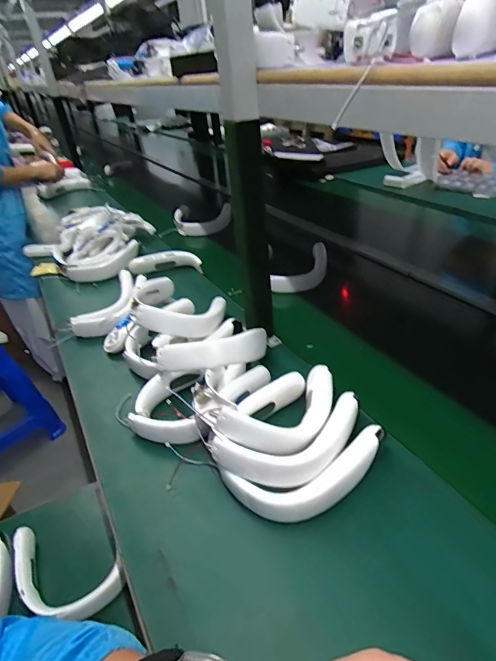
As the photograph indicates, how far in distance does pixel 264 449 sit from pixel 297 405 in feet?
0.529

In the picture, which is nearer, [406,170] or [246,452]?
[246,452]

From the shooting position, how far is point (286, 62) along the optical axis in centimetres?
55.2

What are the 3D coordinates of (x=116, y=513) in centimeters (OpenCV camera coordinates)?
(-17.4, 24.2, 52.7)

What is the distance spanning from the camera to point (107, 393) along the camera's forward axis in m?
0.713

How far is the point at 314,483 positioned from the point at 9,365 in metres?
1.383

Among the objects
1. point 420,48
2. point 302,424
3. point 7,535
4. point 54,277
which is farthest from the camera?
point 54,277

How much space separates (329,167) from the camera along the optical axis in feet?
5.747

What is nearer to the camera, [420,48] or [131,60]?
[420,48]

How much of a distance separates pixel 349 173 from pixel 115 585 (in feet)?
5.494

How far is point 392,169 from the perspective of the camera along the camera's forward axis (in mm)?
1709

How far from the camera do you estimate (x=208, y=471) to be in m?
0.555

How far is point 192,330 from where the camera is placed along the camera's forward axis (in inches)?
29.00

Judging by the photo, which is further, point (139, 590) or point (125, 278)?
point (125, 278)

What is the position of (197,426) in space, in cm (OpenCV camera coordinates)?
(-7.4, 14.1, 58.5)

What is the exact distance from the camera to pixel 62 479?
54.68 inches

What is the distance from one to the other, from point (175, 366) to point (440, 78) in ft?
1.540

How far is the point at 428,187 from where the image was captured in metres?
1.539

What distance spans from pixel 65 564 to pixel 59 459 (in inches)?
28.00

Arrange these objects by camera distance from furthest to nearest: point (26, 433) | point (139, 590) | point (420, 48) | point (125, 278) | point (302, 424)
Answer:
point (26, 433)
point (125, 278)
point (302, 424)
point (139, 590)
point (420, 48)

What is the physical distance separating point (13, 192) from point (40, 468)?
41.85 inches

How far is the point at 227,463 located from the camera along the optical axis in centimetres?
49.7

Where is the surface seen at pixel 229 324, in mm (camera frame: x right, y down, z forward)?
(-36, -11, 773)
